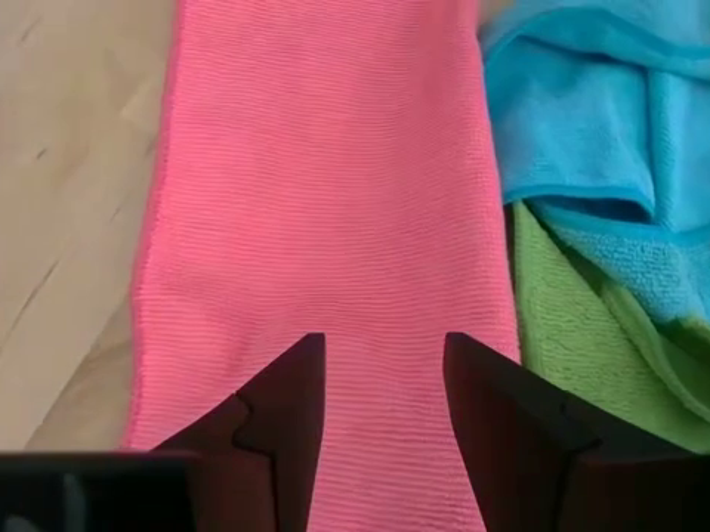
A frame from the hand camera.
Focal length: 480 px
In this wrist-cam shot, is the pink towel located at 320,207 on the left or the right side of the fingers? left
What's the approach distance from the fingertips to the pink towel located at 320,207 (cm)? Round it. ~10 cm
